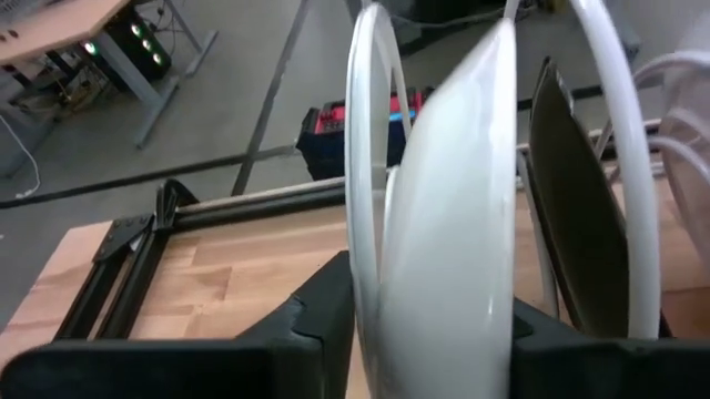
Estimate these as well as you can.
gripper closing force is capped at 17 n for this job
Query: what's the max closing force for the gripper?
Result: 17 n
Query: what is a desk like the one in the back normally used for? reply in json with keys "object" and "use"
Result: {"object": "desk", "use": "working at and holding things like computers"}
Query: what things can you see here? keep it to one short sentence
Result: there's a white dish standing on edge, white curved rack loops, a dark flat piece, a wooden tabletop, a black metal frame, a red and dark blue case on the floor and a desk.
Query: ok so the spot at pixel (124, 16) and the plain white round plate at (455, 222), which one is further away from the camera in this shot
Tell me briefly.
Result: Probably the spot at pixel (124, 16).
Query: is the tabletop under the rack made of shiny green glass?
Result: no, the tabletop is light brown wood.
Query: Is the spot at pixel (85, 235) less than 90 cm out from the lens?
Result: Yes
